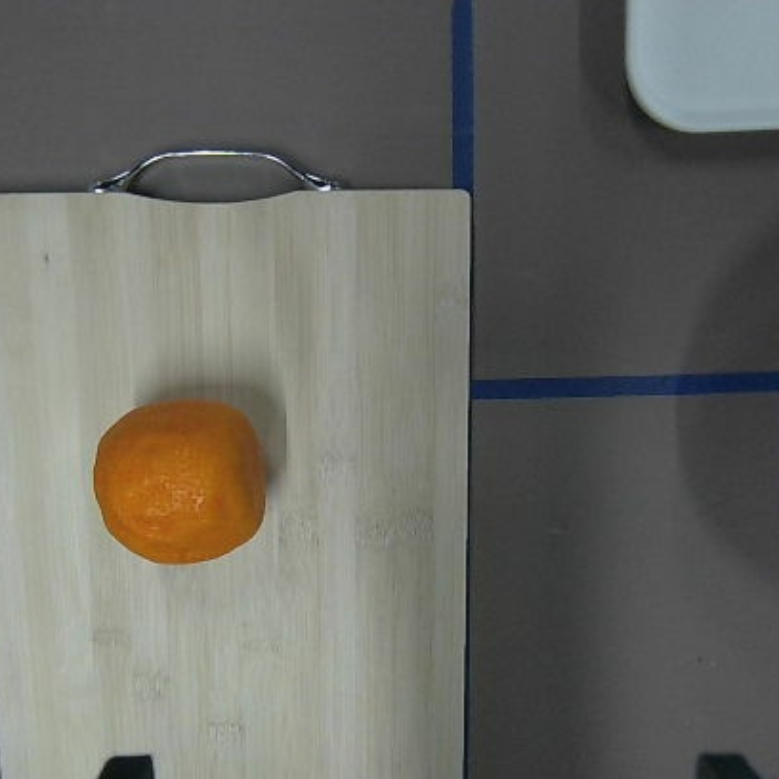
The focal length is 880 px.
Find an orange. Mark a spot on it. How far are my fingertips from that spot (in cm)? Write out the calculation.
Where the fingertips would meet: pixel (417, 778), depth ≈ 16.0 cm
Orange: pixel (182, 482), depth ≈ 36.2 cm
Forward = object depth − fingertip depth = 36.2 − 16.0 = 20.2 cm
Right of the fingertips ≈ -8.1 cm
Down from the fingertips ≈ -4.8 cm
Straight-line distance = √(forward² + right² + down²) = √(20.2² + (-8.1)² + (-4.8)²) = 22.3 cm
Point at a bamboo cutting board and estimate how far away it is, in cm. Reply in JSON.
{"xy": [344, 631], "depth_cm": 44.6}
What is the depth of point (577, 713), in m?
0.467
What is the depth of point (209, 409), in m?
0.389
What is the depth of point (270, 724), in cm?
45.5
